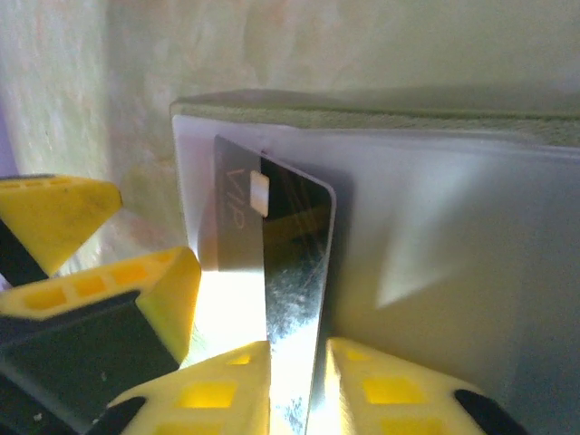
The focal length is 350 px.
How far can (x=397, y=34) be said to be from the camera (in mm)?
72

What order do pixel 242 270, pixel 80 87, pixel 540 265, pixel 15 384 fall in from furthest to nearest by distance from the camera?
pixel 80 87 → pixel 242 270 → pixel 15 384 → pixel 540 265

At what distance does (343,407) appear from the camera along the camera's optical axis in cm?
6.3

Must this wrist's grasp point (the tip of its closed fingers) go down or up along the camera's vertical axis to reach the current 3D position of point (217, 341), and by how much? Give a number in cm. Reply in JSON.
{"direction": "down", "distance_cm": 1.9}

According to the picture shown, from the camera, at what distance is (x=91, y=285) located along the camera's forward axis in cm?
10.9

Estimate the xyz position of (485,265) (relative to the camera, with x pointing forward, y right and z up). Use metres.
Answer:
(0.069, 0.038, -0.009)

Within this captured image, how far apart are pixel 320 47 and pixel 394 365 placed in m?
0.07

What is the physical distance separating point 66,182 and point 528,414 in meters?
0.22

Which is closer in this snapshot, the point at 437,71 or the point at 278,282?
the point at 437,71

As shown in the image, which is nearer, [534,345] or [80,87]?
[534,345]

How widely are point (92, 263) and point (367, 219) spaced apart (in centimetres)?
27.7

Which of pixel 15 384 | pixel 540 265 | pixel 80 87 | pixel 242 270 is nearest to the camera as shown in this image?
pixel 540 265

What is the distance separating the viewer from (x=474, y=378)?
2.94 inches

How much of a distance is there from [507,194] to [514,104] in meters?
0.02

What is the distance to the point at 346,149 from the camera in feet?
0.28

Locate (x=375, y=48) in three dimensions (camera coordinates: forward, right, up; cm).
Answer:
(7.6, 1.8, 3.7)

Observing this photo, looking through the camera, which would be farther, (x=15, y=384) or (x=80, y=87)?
(x=80, y=87)

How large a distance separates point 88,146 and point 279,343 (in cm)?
18.7

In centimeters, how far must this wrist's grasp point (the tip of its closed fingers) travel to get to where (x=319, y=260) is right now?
2.6

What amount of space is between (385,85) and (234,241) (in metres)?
0.08

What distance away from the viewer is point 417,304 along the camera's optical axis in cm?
8.1

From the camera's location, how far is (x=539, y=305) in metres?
0.06

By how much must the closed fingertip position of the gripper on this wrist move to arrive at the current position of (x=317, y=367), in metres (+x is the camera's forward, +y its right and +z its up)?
(0.016, 0.006, -0.010)

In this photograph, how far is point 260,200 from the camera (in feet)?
0.36

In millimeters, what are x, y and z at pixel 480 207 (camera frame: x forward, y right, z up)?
(68, 36, 2)

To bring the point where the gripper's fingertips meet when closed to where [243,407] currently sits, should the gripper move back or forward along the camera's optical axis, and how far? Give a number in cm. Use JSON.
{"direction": "back", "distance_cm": 3.2}

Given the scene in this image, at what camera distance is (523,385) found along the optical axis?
0.223 ft
